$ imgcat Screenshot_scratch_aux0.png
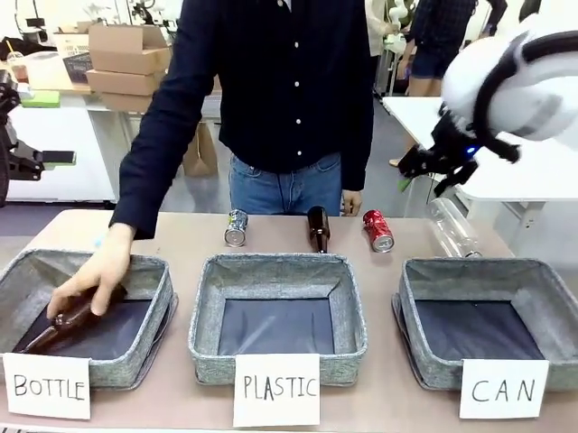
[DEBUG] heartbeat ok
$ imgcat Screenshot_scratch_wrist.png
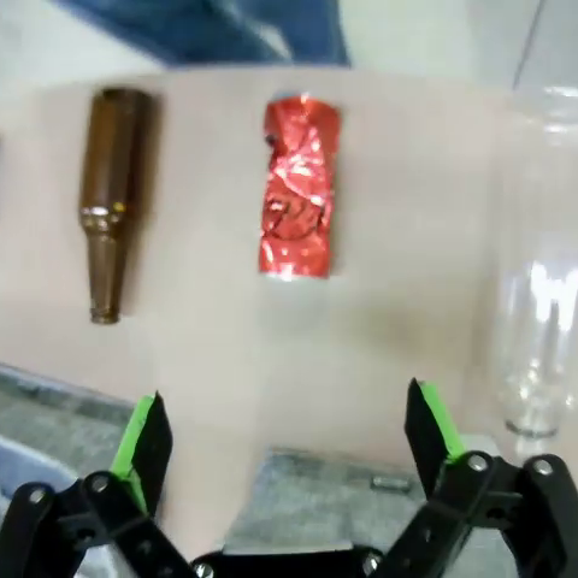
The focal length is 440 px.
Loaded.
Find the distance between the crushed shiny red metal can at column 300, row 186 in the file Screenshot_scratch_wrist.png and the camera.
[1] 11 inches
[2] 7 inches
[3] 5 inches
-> 1
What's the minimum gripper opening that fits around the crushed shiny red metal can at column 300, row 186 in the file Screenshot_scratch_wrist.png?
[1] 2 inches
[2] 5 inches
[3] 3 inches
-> 1
